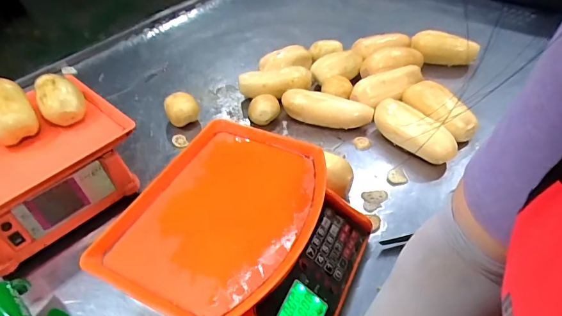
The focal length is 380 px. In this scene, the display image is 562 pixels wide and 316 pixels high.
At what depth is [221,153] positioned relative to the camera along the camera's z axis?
57.0 centimetres

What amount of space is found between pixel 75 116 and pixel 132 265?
0.315m

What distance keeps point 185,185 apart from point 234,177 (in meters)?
0.070

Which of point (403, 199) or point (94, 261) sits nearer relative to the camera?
point (94, 261)

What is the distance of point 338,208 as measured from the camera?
52.9 cm

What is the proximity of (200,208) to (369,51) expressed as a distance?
0.562 meters

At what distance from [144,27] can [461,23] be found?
3.146 ft

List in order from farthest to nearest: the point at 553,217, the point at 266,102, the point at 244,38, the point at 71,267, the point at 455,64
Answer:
the point at 244,38 > the point at 455,64 > the point at 266,102 > the point at 71,267 > the point at 553,217

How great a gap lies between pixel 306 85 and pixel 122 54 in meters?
0.565

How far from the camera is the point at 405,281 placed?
33.3 centimetres

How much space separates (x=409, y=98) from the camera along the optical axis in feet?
2.456

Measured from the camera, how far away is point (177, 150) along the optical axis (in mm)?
749

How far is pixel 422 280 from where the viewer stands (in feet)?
1.072

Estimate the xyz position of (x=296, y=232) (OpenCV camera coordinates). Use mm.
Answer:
(19, 88, 449)

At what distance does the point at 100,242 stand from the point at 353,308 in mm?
328

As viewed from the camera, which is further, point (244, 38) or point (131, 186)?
point (244, 38)

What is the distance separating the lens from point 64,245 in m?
0.607

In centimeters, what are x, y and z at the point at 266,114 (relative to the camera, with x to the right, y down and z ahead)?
(-2.8, -8.6, 74.7)

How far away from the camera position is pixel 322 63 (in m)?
0.840

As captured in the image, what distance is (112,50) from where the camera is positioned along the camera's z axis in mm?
1083

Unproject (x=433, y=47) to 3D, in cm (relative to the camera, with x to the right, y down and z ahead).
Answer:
(36.0, -26.2, 89.7)

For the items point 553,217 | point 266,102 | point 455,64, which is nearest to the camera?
point 553,217
